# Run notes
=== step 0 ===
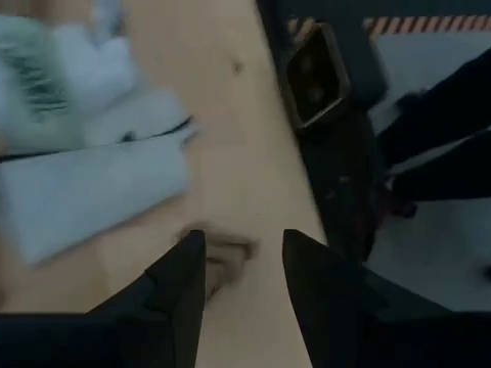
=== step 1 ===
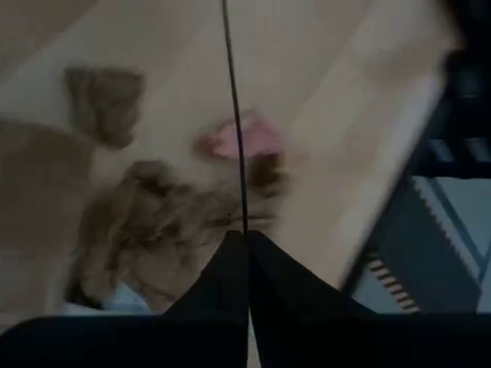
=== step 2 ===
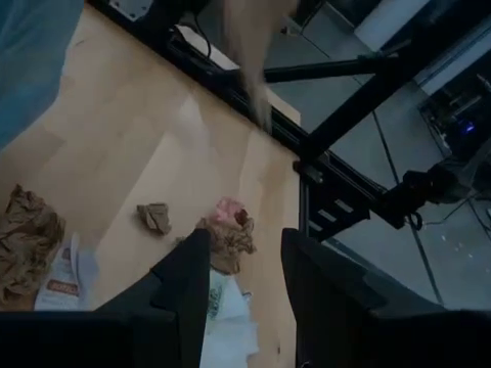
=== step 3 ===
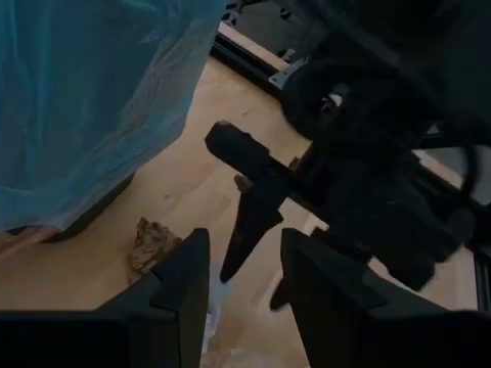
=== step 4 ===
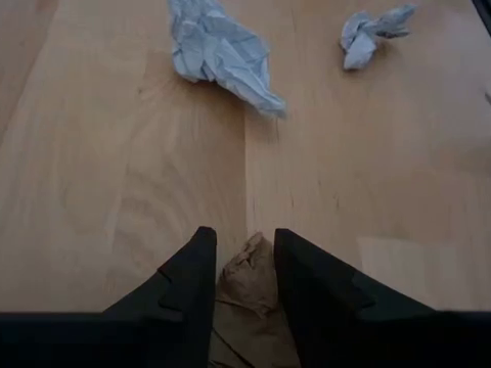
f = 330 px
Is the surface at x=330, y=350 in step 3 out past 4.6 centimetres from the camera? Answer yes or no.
yes
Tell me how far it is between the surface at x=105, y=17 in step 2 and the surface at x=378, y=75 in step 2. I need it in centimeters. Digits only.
45.9
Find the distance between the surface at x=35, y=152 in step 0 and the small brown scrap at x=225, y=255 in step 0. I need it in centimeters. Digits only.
10.1
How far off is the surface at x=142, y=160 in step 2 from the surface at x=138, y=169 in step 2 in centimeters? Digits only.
1.5
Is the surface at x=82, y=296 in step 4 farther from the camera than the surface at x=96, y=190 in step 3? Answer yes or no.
no
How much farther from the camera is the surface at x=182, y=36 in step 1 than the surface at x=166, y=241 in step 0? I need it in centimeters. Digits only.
2.5
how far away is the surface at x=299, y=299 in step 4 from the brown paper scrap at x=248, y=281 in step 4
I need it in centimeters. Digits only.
2.5
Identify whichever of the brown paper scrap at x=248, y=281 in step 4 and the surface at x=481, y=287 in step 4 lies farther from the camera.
surface at x=481, y=287 in step 4
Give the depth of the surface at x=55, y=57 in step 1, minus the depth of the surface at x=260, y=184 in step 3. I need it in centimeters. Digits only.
-5.2
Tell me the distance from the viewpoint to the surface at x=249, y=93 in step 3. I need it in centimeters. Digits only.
60.1
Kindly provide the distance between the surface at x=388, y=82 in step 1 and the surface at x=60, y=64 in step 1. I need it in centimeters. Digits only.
26.9
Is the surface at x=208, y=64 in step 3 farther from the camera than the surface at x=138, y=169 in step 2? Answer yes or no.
yes
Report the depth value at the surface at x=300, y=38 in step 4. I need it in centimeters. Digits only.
17.4
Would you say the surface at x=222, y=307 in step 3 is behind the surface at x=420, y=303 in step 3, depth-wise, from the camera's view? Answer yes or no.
yes
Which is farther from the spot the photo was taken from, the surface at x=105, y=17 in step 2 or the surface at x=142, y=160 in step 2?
surface at x=105, y=17 in step 2
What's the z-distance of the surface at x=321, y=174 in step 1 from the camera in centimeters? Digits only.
26.1
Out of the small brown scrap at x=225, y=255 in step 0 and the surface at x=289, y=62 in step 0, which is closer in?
small brown scrap at x=225, y=255 in step 0
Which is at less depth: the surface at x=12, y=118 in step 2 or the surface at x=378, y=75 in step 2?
surface at x=12, y=118 in step 2
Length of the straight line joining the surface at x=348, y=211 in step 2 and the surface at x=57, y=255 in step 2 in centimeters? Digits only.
60.3
